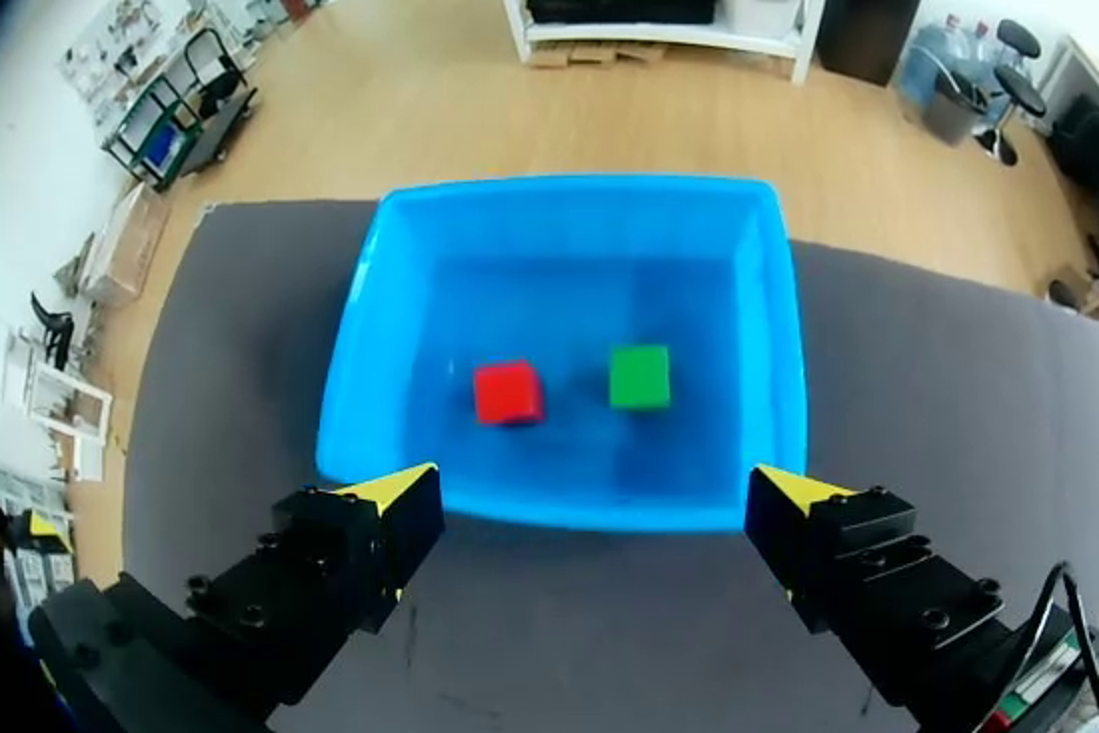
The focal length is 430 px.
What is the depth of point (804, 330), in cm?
24.7
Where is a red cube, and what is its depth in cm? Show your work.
Location: (508, 392)
Edge pixels: (474, 393), (542, 393)
Size in pixels = 542 - 474 = 68 px
True size ~ 3.7 cm
Depth = focal length * true size / size in pixels = 430 * 3.7 / 68 = 23.4 cm
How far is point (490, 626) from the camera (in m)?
0.198
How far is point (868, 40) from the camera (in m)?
1.138
